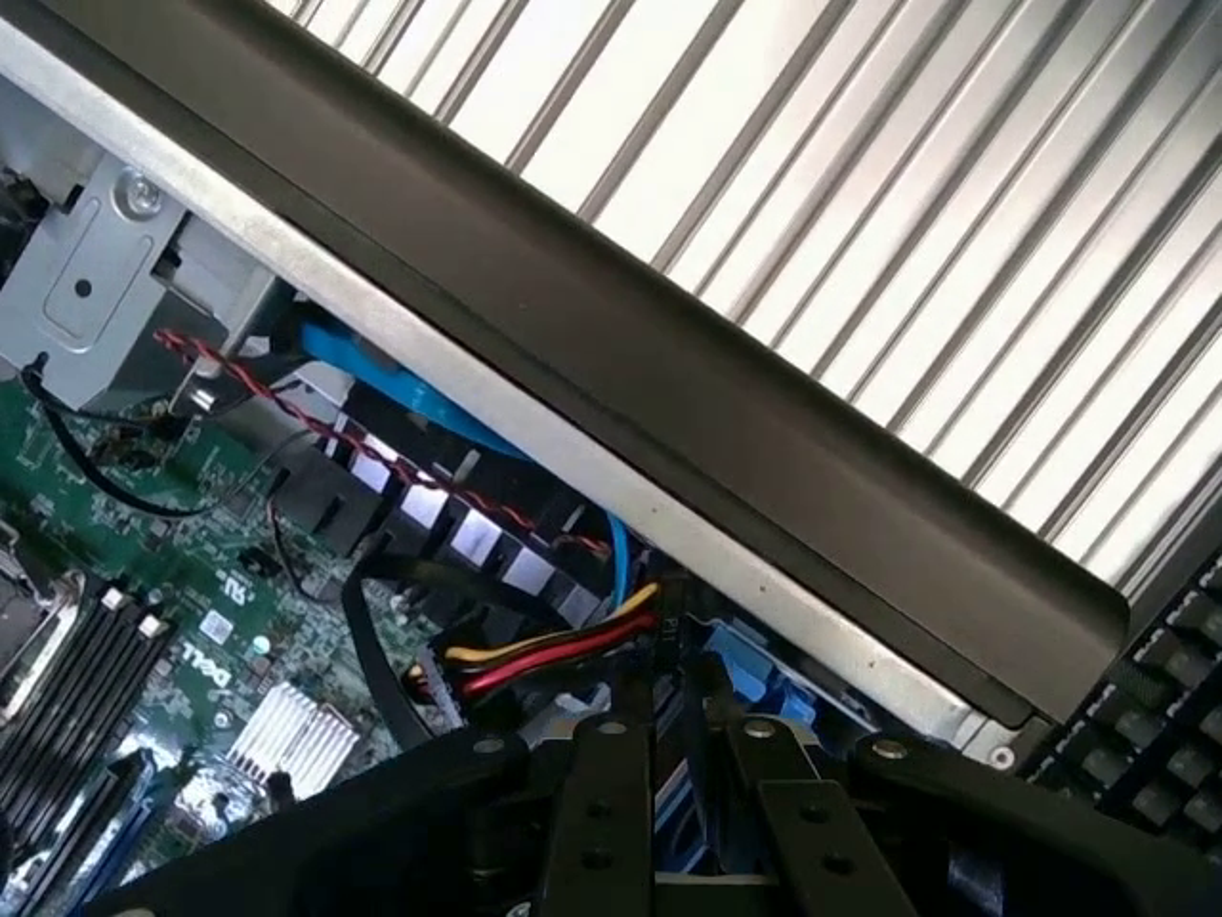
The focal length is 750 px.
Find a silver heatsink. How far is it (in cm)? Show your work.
Position in the image: (298, 736)
Edges: (253, 718), (336, 773)
Size in pixels = √((336 − 253)² + (773 − 718)²) = 100 px
Actual size ≈ 4.4 cm
Distance from the camera = focal length × actual size / size in pixels = 750 × 4.4 / 100 = 33.0 cm
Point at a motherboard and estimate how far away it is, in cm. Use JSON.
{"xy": [252, 696], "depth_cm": 33.9}
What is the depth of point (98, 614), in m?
0.339
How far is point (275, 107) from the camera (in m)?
0.164
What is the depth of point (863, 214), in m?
0.319
